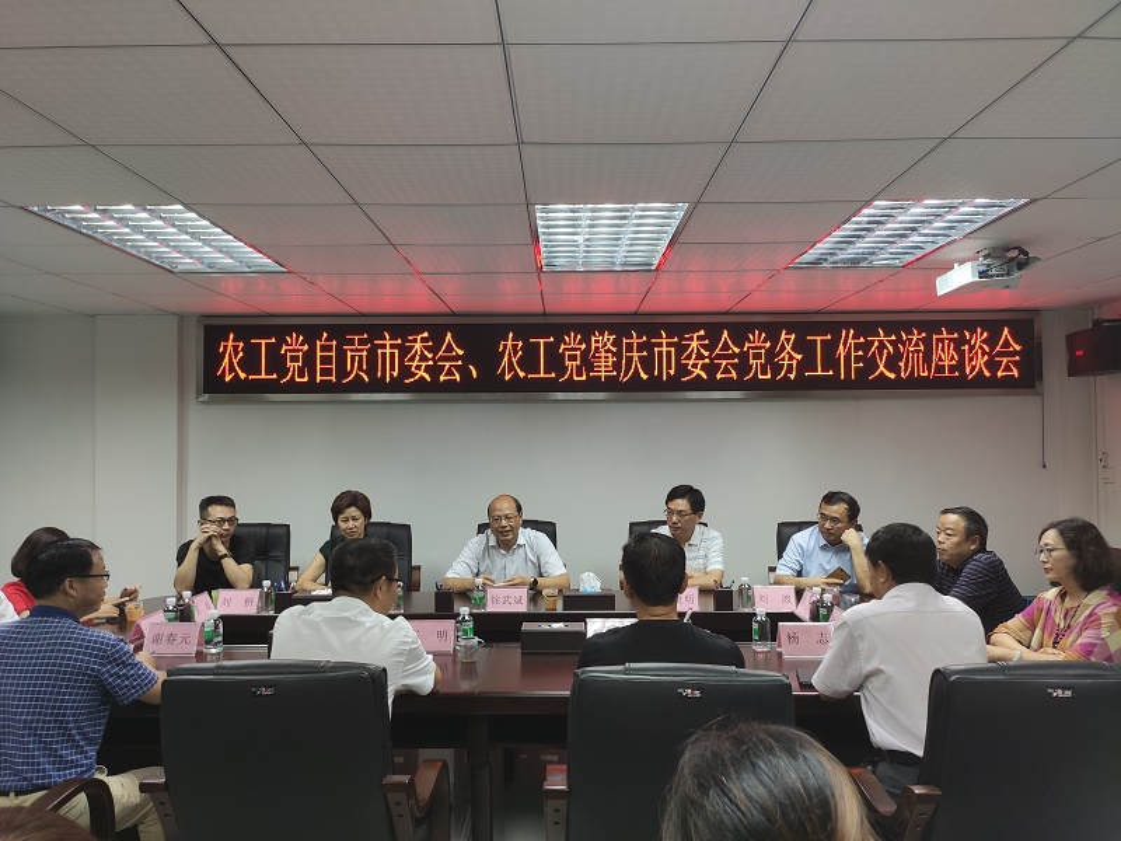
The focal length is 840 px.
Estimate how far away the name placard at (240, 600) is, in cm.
388.9
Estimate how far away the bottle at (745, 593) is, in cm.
411.1
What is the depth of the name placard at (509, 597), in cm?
415.5
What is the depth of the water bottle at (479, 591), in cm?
406.3
